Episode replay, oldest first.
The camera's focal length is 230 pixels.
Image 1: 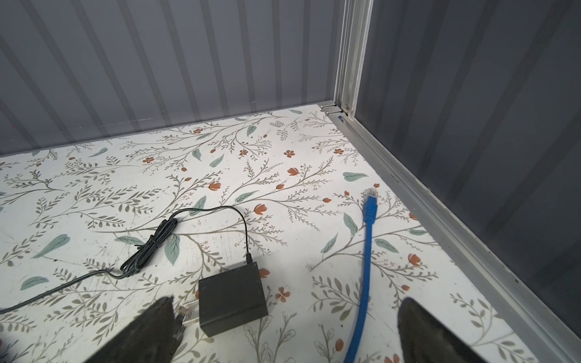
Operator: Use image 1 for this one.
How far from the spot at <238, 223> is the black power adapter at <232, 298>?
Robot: 9.1 centimeters.
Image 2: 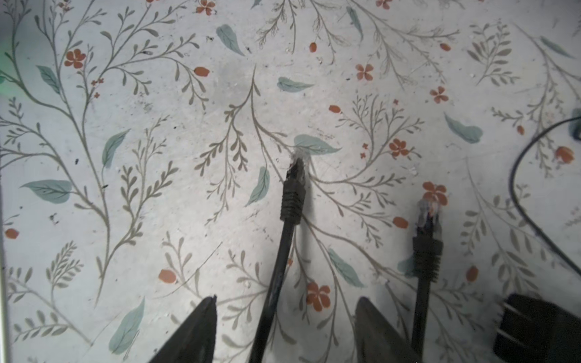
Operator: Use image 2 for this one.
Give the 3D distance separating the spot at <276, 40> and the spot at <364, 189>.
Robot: 12.3 centimeters.
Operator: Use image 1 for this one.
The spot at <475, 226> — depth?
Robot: 27.6 centimeters.
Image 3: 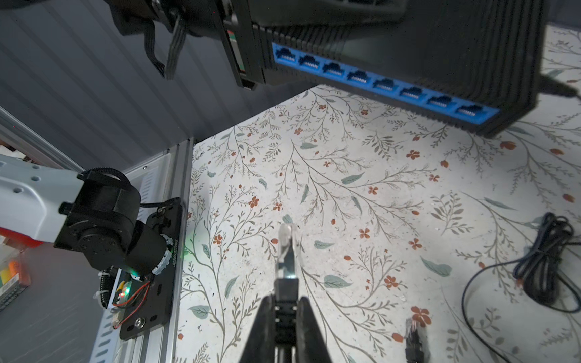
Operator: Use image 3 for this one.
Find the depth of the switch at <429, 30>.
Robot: 11.7 centimeters.
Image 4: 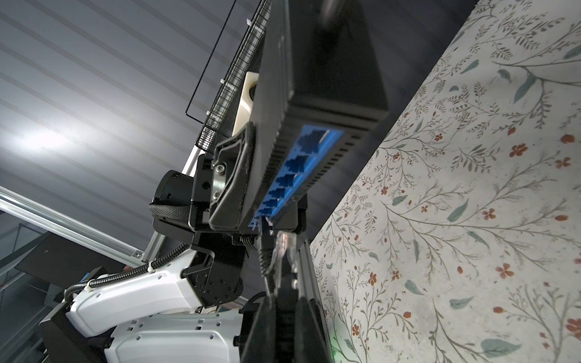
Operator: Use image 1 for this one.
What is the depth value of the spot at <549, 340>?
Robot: 18.4 centimeters.
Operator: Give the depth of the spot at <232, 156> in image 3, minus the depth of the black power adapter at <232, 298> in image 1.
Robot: 29.6 centimeters.
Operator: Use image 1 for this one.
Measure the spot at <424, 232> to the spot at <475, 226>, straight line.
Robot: 8.8 centimeters.
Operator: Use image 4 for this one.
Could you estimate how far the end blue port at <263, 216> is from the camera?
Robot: 14.2 centimeters.
